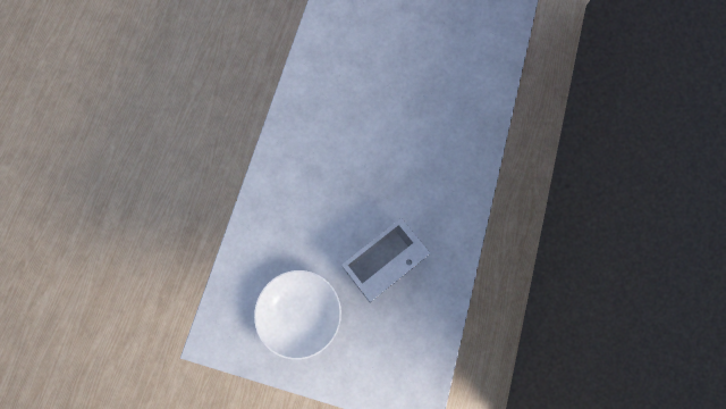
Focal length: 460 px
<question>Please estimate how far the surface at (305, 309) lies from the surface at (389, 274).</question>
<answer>200 mm</answer>
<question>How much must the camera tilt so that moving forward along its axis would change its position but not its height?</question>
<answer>77 degrees</answer>
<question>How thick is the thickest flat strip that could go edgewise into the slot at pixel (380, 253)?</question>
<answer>46 mm</answer>
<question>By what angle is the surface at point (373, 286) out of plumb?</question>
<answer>90 degrees</answer>
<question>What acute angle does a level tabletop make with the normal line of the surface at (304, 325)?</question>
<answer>90 degrees</answer>
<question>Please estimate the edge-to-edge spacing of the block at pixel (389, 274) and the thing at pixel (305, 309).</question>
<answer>41 mm</answer>
